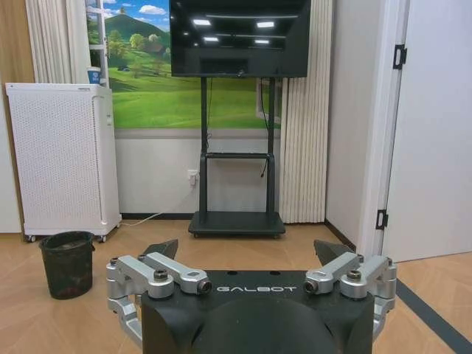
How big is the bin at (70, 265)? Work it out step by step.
Actual span ≈ 32.3 cm
Edges: (64, 232), (77, 296)
Span in pixels = √((77 − 64)² + (296 − 232)²) = 65 px
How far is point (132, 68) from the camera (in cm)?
221.5
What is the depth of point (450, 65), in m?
1.57
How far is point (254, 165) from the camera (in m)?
2.40
